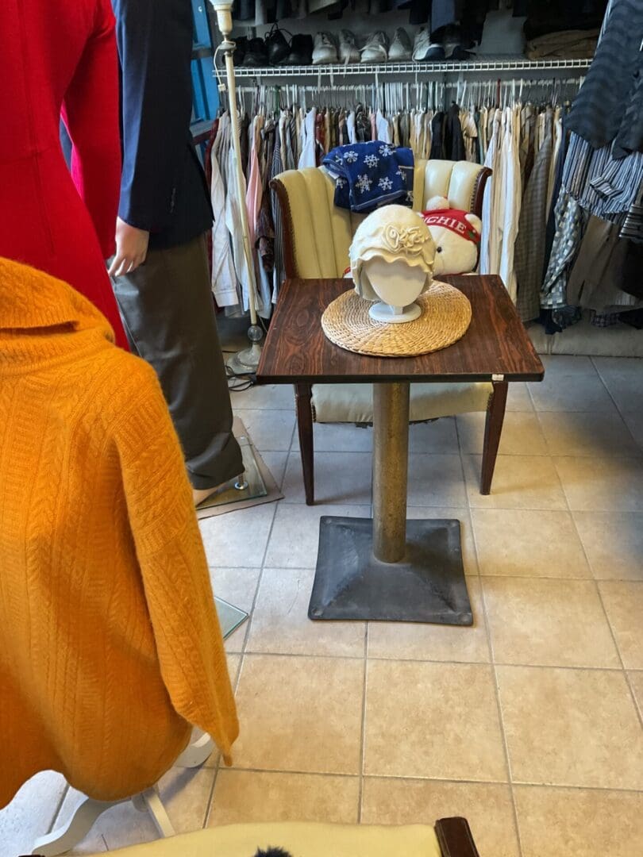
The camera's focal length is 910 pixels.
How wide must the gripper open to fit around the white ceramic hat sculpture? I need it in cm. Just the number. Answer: 19
